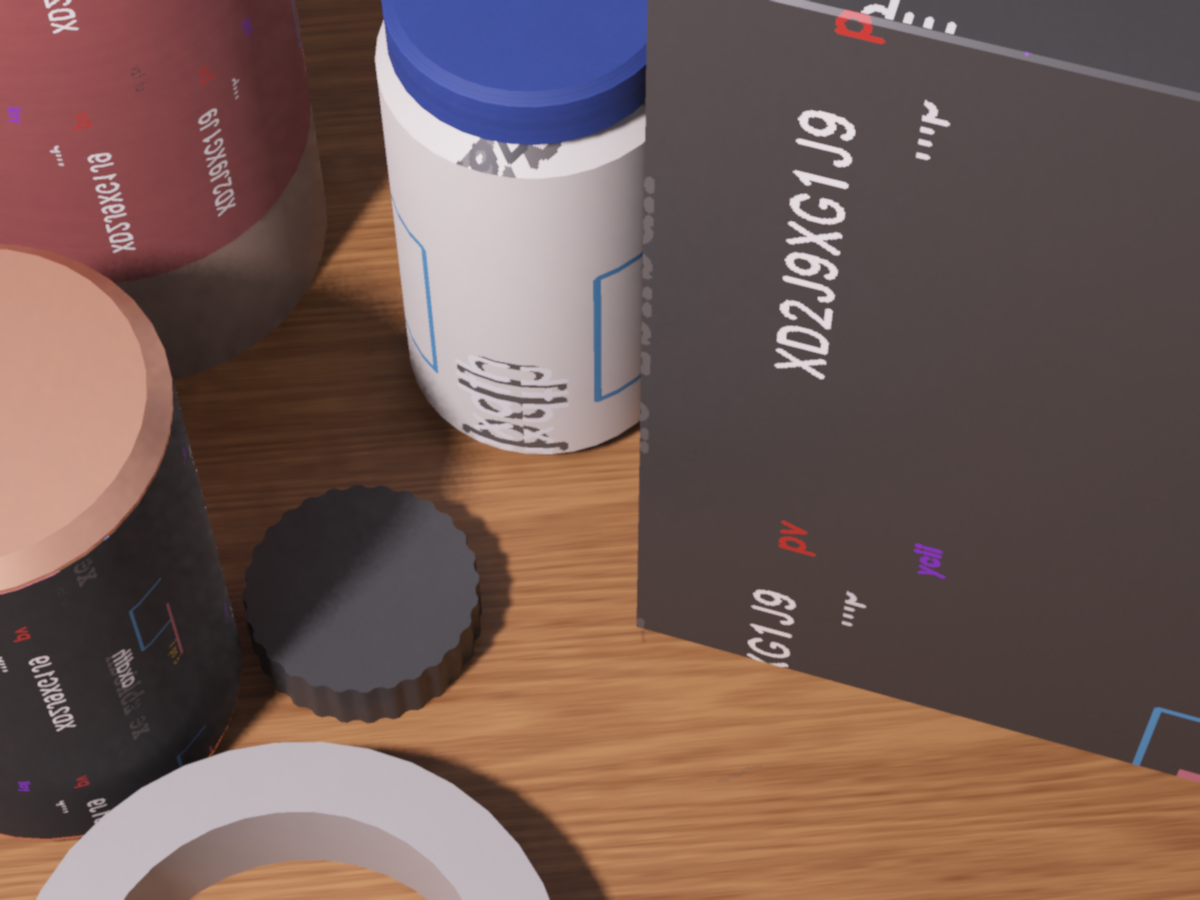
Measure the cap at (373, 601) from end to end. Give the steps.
Real size ≈ 4.8 cm
Edges: (247, 622), (479, 585)
Apparent size = √((479 − 247)² + (622 − 585)²) = 235 px
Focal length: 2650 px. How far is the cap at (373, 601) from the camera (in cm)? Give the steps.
Distance = focal length × real size ÷ apparent size = 2650 × 4.8 ÷ 235 = 54.1 cm
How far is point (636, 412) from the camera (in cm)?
57.9
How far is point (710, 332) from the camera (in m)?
0.460
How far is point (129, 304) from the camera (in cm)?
47.6
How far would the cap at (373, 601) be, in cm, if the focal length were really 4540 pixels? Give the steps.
Distance = focal length × real size ÷ apparent size = 4540 × 4.8 ÷ 235 = 92.7 cm
